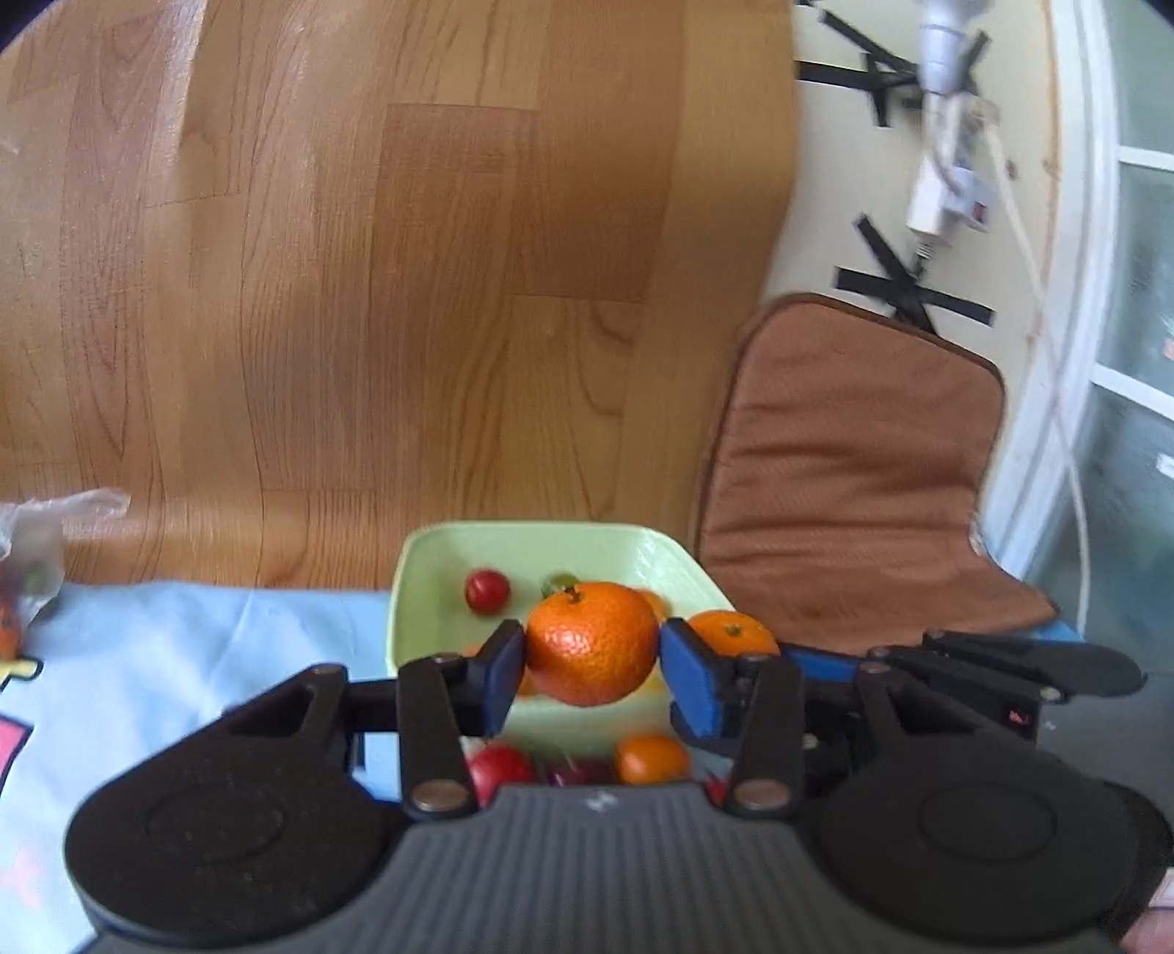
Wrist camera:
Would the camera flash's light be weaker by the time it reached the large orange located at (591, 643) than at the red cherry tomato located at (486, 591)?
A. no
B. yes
A.
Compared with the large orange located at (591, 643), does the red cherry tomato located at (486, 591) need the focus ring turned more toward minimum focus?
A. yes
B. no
B.
